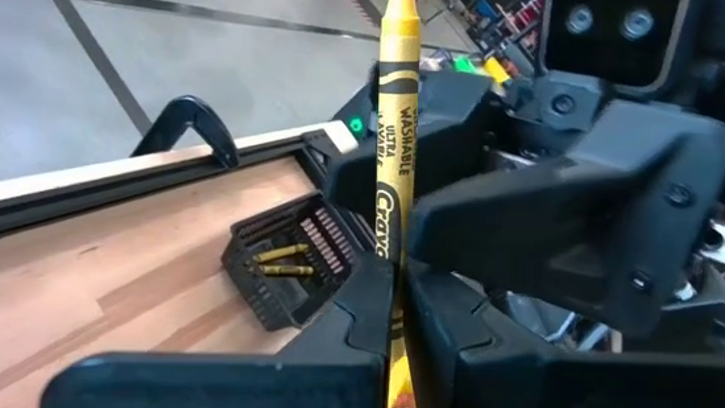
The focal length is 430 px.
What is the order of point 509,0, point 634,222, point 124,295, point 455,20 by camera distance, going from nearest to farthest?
point 634,222 → point 124,295 → point 509,0 → point 455,20

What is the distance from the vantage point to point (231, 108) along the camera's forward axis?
2003mm

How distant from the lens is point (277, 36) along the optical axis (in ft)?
9.09

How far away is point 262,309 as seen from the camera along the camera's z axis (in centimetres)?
40.2

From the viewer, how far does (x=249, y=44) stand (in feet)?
8.10

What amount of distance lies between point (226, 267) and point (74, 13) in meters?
1.79

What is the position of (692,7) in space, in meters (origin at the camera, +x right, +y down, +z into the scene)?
(0.097, -0.057, 0.124)

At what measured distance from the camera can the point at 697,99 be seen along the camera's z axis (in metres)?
0.14

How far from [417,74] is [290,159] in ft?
1.71

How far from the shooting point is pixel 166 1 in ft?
6.97

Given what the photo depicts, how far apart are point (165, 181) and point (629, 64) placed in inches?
15.40

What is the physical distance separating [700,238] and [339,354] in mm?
102

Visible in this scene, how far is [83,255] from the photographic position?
0.33 meters

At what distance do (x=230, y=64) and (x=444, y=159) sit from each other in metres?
2.31

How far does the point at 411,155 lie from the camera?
93 millimetres

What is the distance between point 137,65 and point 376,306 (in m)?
1.99

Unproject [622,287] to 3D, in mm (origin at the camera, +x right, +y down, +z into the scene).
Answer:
(70, 22, 115)

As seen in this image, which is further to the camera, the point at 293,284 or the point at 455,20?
the point at 455,20

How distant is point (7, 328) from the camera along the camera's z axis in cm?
27.5

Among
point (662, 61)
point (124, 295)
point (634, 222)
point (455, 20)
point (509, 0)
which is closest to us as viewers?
point (634, 222)

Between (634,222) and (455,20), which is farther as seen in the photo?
(455,20)

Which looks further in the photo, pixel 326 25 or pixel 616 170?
pixel 326 25

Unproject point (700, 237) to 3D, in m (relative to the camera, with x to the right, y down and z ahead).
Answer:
(0.085, 0.008, 0.107)
